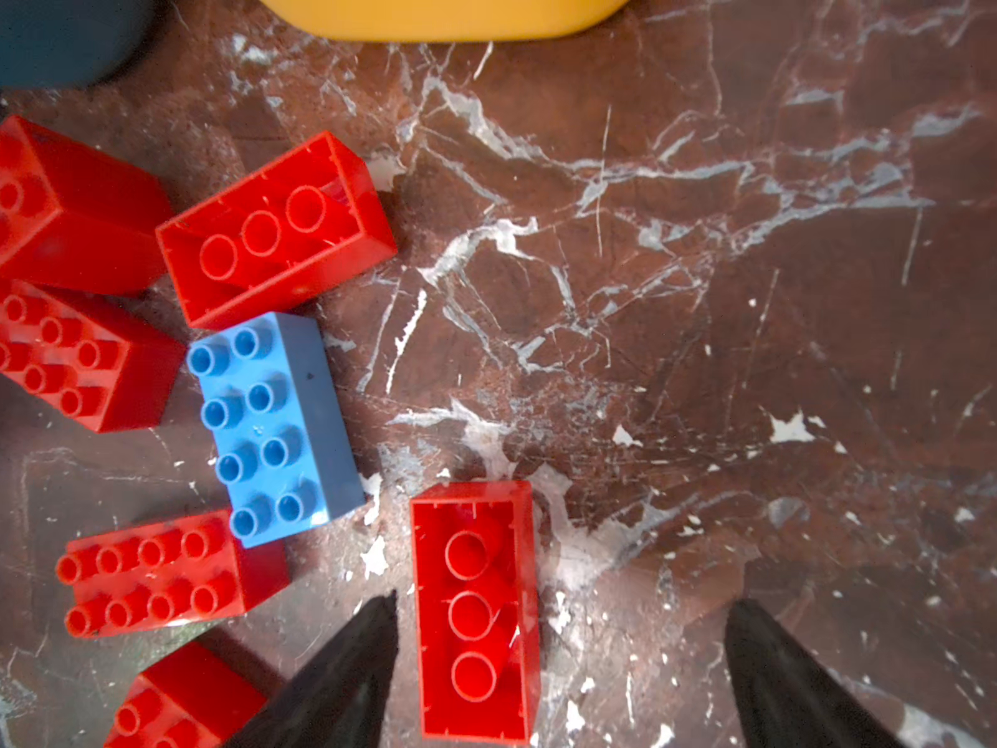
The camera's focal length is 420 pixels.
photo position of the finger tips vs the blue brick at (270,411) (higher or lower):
Lower.
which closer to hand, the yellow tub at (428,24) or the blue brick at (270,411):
The blue brick.
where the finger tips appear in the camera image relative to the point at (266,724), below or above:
Above.
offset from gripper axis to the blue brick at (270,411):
Left 3.3 inches, then up 0.9 inches.
